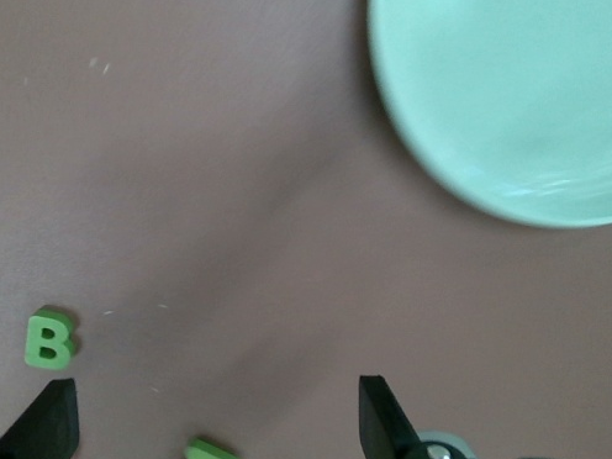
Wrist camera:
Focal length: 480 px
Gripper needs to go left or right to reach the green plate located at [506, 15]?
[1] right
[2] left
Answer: [1] right
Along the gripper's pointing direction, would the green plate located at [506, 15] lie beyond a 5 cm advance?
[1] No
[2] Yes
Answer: [2] Yes
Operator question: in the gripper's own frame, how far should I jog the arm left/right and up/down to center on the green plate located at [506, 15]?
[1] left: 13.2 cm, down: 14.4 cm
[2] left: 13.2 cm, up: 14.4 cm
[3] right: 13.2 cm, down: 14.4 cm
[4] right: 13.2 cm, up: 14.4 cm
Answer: [4] right: 13.2 cm, up: 14.4 cm
